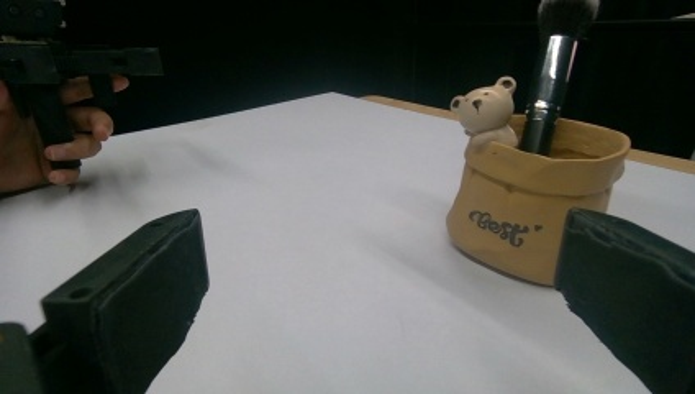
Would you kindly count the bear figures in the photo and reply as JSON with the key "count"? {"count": 1}
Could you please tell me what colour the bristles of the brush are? Black or dark grey
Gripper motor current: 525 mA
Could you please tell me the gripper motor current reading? 525 mA
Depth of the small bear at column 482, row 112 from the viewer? Estimated at 0.182 m.
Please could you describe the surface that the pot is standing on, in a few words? A white tabletop
